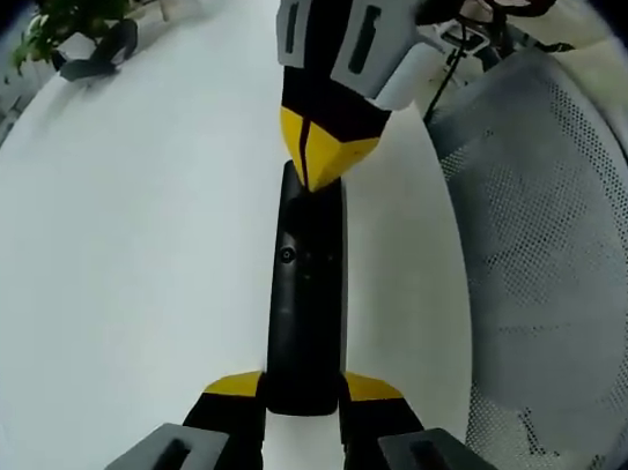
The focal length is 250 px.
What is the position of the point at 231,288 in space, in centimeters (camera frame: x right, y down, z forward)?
(-4.8, 3.1, 13.6)

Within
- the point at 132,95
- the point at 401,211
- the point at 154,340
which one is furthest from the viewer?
the point at 132,95

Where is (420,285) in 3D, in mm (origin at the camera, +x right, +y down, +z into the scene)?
(69, 32, 145)

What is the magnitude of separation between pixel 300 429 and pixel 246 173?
0.17 meters

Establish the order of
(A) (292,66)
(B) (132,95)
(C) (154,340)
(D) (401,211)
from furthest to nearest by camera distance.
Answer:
(B) (132,95) → (D) (401,211) → (C) (154,340) → (A) (292,66)

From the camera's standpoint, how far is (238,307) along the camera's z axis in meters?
0.13

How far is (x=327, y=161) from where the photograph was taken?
0.11 metres

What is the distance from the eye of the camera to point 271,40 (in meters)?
0.25

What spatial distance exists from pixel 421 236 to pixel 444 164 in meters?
0.09

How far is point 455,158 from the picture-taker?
7.24 inches

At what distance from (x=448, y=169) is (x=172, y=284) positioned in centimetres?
23.5

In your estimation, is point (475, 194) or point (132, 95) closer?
point (475, 194)

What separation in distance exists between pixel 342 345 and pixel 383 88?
12.1 cm

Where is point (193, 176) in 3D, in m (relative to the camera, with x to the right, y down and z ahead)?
(-0.088, -0.045, 0.162)

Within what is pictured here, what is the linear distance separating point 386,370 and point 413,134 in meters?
0.19

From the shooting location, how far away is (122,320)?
0.394 feet

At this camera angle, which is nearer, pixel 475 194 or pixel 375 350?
pixel 375 350

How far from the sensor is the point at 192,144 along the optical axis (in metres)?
0.17

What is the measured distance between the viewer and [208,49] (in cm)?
24.2

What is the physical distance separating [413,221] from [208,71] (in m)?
0.27

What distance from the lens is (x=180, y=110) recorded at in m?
0.19

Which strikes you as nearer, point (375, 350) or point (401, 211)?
point (375, 350)

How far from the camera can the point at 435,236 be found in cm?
15.9
